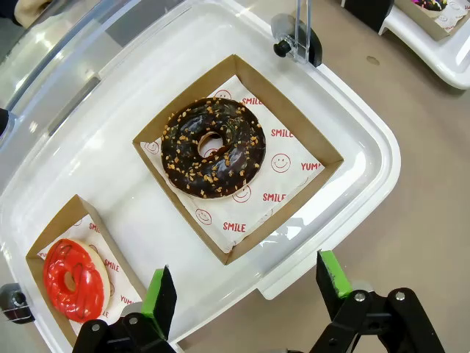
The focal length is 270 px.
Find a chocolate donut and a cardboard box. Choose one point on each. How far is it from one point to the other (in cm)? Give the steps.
Chocolate donut: at (216, 176), depth ≈ 21.1 cm
Cardboard box: at (311, 137), depth ≈ 22.5 cm
Gap across the image ≈ 8.8 cm
Depth gap = 22.5 - 21.1 = 1.4 cm
Straight-line distance = √(gap across the image² + depth gap²) = √(8.8² + 1.4²) = 8.9 cm
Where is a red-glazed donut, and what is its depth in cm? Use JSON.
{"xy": [82, 304], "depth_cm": 22.1}
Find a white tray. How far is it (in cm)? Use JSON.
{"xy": [89, 159], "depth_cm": 27.7}
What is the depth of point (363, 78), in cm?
24.6
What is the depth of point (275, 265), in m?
0.218
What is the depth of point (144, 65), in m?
0.286
